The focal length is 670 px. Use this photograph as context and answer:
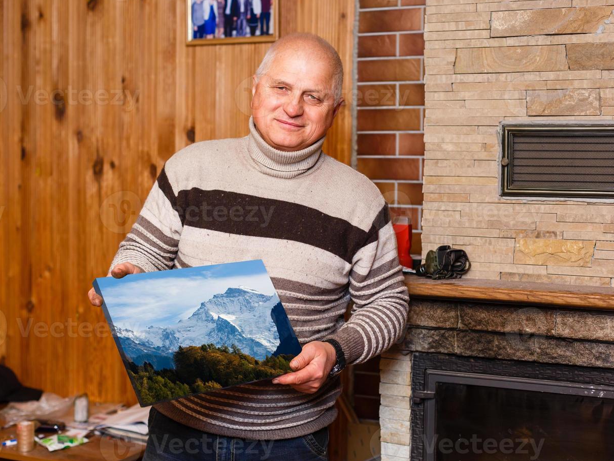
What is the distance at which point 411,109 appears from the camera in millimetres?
2246

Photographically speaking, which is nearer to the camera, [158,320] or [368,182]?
[158,320]

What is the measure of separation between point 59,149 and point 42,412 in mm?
1013

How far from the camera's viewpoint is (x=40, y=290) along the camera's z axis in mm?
2673

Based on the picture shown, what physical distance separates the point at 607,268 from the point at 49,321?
204cm

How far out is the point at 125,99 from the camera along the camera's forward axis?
2522 mm

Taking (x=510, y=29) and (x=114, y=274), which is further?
(x=510, y=29)

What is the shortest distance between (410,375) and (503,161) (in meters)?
0.67

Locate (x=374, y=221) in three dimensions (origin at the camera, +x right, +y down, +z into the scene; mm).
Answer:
(142, -19, 1419)

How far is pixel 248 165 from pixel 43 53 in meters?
1.60

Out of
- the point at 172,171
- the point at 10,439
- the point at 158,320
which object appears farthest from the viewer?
the point at 10,439

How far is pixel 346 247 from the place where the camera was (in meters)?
1.40

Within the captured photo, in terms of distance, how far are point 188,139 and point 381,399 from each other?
117 cm

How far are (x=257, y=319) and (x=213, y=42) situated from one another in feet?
4.77

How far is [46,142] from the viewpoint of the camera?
2.62 meters

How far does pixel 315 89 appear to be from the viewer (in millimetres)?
1375

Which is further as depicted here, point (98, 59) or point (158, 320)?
point (98, 59)

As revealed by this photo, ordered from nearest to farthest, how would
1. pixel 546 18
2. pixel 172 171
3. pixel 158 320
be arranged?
pixel 158 320 → pixel 172 171 → pixel 546 18

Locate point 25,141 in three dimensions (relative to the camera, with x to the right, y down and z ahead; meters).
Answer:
(-1.12, -0.35, 2.65)

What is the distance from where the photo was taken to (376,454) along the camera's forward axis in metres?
2.33

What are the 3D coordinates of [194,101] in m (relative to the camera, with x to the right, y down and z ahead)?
(-0.41, -0.47, 2.45)

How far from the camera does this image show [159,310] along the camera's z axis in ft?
3.90

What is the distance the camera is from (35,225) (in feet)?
8.73
